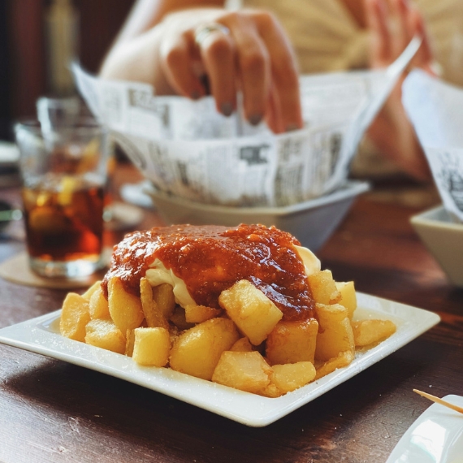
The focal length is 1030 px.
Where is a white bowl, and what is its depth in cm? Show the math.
Pixel: (285, 218)
Edges: (158, 210), (345, 214)
Size in the image = √((345 - 158)² + (214 - 210)²) = 187 px
True size ≈ 13.1 cm
Depth = focal length × true size / size in the image = 1030 × 13.1 / 187 = 72.2 cm
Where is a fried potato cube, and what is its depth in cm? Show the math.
Pixel: (203, 347)
Edges: (172, 369), (233, 323)
Size in the image = √((233 - 172)² + (369 - 323)²) = 76 px
True size ≈ 3.8 cm
Depth = focal length × true size / size in the image = 1030 × 3.8 / 76 = 51.5 cm
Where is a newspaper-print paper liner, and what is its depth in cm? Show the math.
Pixel: (244, 147)
Edges: (117, 140), (363, 132)
Size in the image = √((363 - 117)² + (140 - 132)²) = 246 px
True size ≈ 17.4 cm
Depth = focal length × true size / size in the image = 1030 × 17.4 / 246 = 72.9 cm
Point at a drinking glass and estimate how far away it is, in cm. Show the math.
Pixel: (63, 194)
Edges: (60, 124), (67, 277)
Size in the image = √((67 - 60)² + (277 - 124)²) = 153 px
True size ≈ 10.6 cm
Depth = focal length × true size / size in the image = 1030 × 10.6 / 153 = 71.4 cm
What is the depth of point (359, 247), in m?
0.786
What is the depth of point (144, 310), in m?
0.529
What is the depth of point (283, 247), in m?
0.552
